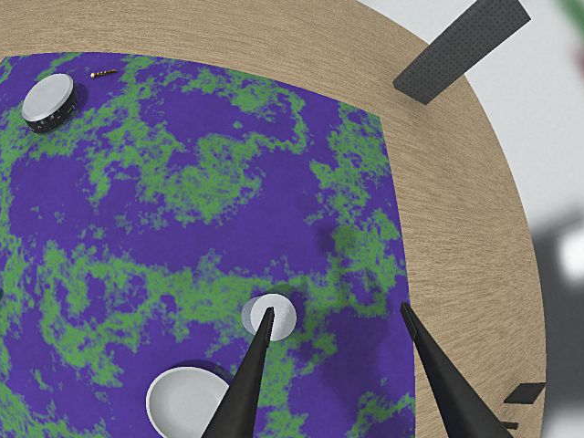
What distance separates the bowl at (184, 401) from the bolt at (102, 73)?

17.0 inches.

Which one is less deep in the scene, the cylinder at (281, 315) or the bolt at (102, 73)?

The cylinder.

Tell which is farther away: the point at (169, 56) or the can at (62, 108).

The point at (169, 56).

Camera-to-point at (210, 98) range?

12.8 inches.

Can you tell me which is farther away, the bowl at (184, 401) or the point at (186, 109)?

The point at (186, 109).

